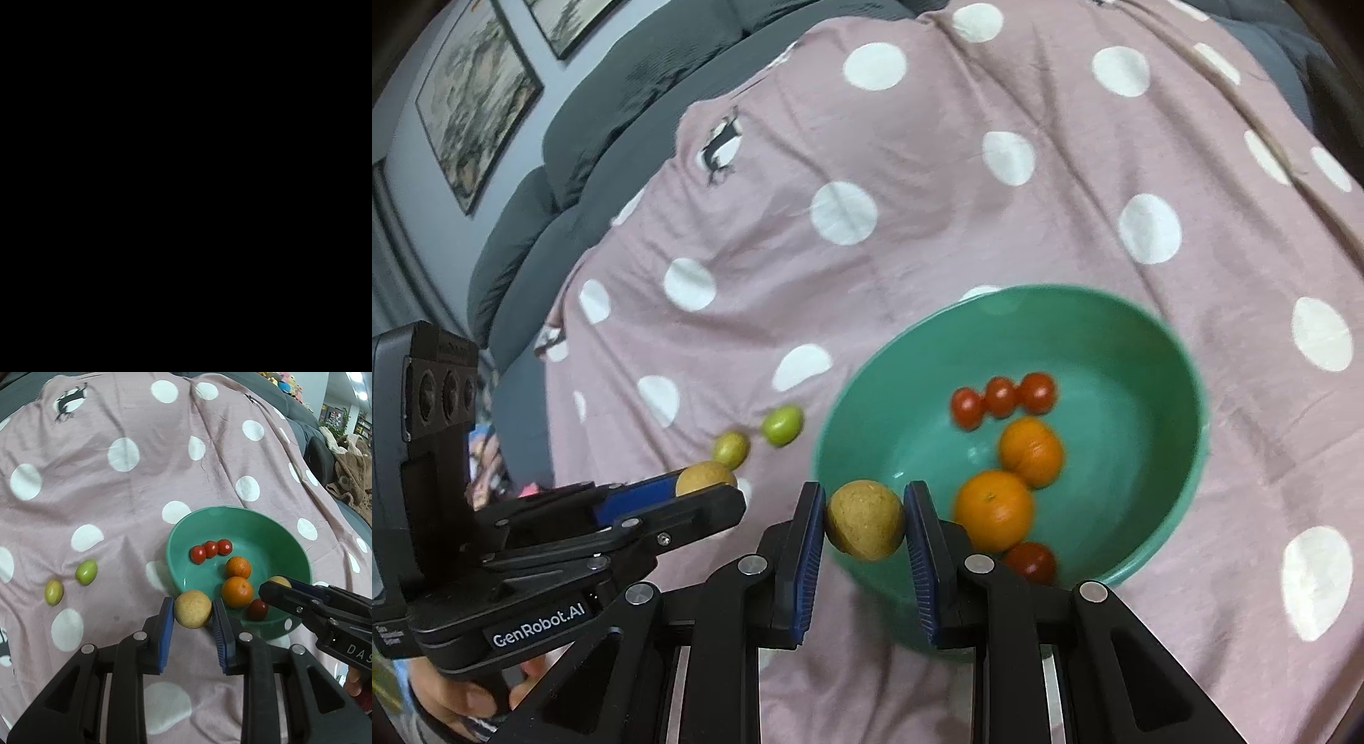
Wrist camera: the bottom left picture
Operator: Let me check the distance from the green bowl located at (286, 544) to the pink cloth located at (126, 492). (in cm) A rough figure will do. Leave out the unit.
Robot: 32
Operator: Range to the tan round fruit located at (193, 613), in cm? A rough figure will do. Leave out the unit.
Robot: 10
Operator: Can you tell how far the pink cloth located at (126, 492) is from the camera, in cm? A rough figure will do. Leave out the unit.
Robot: 32
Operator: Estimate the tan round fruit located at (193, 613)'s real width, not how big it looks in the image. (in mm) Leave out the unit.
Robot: 24
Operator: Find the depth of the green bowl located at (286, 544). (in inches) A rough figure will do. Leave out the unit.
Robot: 10
